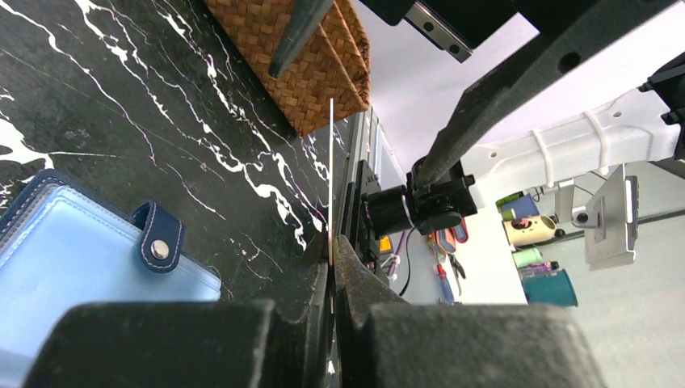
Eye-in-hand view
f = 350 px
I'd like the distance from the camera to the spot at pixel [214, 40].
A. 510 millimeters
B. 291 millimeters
B. 291 millimeters

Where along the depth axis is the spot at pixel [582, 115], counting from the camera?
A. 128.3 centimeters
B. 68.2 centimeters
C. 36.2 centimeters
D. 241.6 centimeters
C. 36.2 centimeters

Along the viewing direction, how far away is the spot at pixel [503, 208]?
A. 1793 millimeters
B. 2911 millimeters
B. 2911 millimeters

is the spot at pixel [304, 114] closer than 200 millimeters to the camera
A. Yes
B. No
B. No

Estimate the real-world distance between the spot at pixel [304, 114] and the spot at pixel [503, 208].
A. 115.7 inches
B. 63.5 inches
A. 115.7 inches

